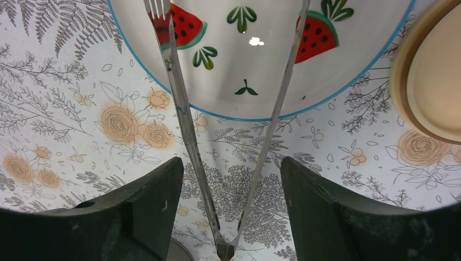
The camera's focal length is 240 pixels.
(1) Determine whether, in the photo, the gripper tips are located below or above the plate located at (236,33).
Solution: below
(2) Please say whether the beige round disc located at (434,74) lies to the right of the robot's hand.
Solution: yes
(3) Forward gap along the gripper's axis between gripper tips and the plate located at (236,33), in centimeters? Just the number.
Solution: 8.9
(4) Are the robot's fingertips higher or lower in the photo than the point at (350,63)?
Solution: lower
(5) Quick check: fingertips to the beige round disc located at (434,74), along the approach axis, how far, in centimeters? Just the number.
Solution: 5.4
